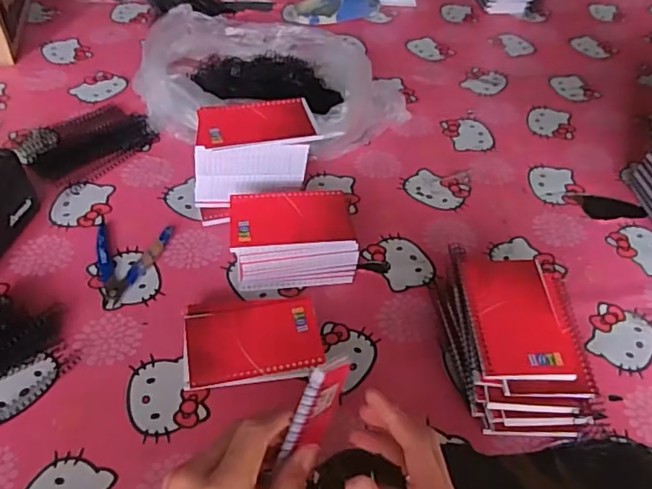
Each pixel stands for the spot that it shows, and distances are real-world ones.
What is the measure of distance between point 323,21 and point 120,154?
49.2 cm

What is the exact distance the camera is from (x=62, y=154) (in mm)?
771

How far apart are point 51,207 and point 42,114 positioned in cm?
21.6

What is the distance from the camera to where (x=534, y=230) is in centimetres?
71.5

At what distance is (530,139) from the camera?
855 millimetres

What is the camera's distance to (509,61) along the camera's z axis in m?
1.011

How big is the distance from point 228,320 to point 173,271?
116mm

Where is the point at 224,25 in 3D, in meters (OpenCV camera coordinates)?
(-0.159, -0.343, 0.862)

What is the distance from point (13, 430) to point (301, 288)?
31.4 centimetres

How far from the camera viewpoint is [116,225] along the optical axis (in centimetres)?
68.6

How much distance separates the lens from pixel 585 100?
3.081 feet

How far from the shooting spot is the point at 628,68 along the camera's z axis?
1.020 m

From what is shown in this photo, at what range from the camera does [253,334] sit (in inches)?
21.88

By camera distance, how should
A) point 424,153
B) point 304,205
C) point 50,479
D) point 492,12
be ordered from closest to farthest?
point 50,479 → point 304,205 → point 424,153 → point 492,12

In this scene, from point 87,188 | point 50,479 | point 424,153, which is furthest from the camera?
point 424,153

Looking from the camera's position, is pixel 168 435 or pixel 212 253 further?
pixel 212 253

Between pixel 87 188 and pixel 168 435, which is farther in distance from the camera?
pixel 87 188

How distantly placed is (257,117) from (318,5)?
20.37 inches

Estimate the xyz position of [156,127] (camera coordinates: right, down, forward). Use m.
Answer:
(-0.248, -0.171, 0.803)

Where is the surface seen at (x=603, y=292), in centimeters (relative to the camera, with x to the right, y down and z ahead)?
(33.0, 5.7, 65.5)

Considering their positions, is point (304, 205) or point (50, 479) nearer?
point (50, 479)

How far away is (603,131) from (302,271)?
58.2 cm

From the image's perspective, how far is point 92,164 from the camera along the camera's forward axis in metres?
0.760
